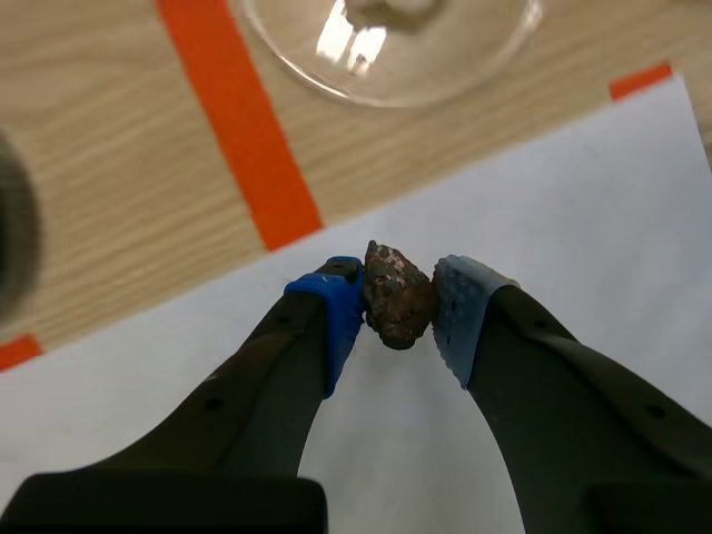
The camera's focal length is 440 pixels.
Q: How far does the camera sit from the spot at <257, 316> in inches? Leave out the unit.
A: 5.5
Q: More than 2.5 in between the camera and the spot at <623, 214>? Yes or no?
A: Yes.
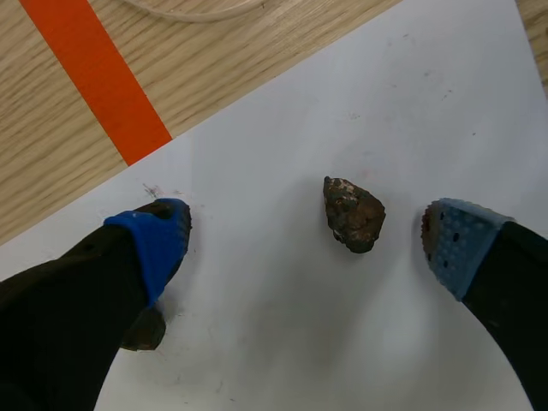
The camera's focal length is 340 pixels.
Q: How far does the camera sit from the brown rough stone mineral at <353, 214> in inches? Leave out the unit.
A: 4.1
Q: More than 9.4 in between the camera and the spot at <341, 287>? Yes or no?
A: No.
